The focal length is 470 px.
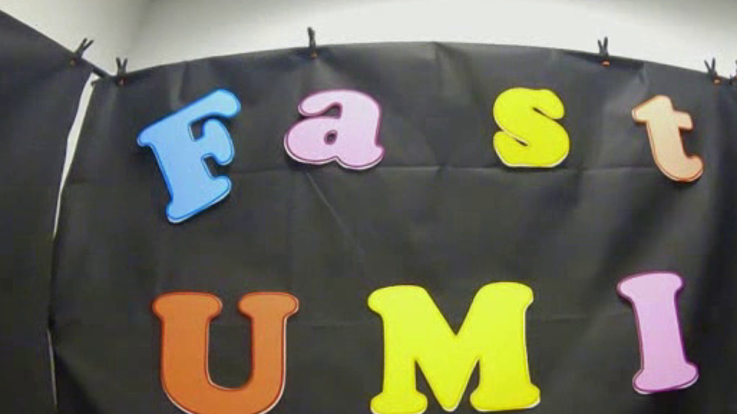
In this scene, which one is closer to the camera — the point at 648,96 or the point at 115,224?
the point at 115,224

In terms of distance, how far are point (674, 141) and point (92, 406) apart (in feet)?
5.09

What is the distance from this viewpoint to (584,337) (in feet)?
2.67

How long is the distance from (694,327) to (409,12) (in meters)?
1.46

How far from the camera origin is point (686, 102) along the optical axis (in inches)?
42.10

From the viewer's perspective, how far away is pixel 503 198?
3.192 ft

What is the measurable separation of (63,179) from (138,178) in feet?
0.66

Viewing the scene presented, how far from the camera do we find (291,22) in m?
1.59

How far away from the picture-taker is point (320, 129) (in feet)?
3.46

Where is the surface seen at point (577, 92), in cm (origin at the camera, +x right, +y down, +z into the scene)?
(53.0, -36.4, 108.6)

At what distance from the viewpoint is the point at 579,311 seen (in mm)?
843

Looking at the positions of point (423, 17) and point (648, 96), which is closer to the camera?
point (648, 96)

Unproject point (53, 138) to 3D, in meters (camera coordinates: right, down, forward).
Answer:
(-0.752, -0.231, 0.913)

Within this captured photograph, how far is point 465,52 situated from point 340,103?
14.56 inches

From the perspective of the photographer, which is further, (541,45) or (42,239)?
(541,45)

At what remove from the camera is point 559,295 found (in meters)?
0.87

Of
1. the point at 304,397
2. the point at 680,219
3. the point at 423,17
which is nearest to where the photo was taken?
the point at 304,397

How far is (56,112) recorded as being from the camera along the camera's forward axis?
3.039ft

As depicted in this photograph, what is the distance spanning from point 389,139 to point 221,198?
404mm

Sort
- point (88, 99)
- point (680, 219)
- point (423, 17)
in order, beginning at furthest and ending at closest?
point (423, 17) > point (88, 99) > point (680, 219)

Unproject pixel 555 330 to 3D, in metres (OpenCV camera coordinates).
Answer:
(0.377, 0.270, 0.833)

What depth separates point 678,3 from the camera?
4.502ft

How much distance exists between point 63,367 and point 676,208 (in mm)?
1457
